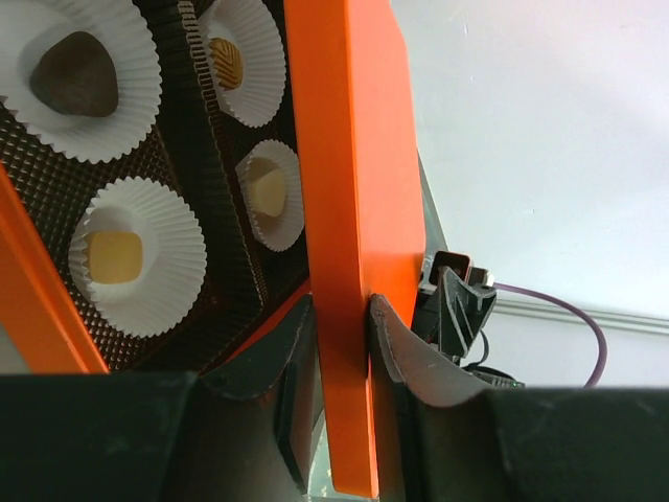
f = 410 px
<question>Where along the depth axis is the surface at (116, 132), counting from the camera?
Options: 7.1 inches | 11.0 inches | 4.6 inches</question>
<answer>7.1 inches</answer>
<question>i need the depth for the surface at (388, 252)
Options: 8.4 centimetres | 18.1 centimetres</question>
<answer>18.1 centimetres</answer>
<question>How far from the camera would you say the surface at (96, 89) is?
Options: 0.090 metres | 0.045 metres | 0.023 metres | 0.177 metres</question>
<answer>0.177 metres</answer>
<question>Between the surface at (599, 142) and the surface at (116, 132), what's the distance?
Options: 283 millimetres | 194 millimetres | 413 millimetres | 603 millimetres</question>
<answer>603 millimetres</answer>
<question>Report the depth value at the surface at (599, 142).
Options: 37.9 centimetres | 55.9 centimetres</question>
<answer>55.9 centimetres</answer>
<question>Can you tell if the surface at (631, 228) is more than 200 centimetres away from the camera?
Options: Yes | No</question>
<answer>No</answer>
